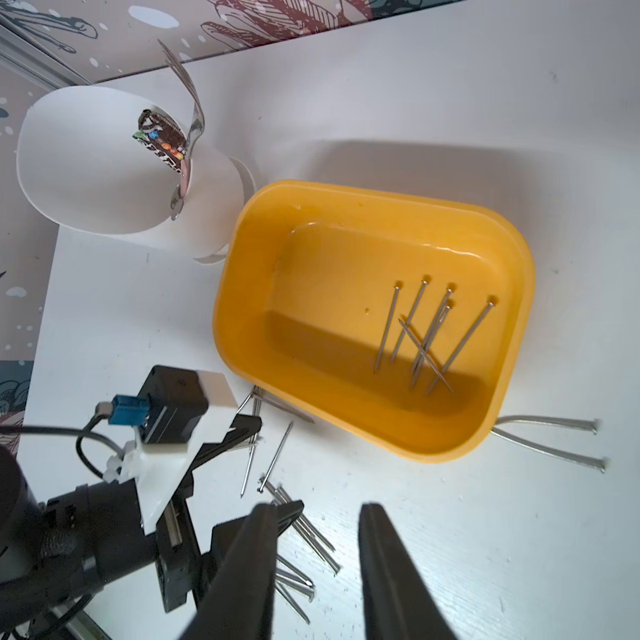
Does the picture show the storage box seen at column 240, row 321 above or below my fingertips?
Above.
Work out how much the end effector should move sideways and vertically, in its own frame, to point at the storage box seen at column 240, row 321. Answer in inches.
3.0 inches left, 2.9 inches down.
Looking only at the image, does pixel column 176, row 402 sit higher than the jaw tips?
Yes.
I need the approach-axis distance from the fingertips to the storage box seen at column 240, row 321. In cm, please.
25.1 centimeters.
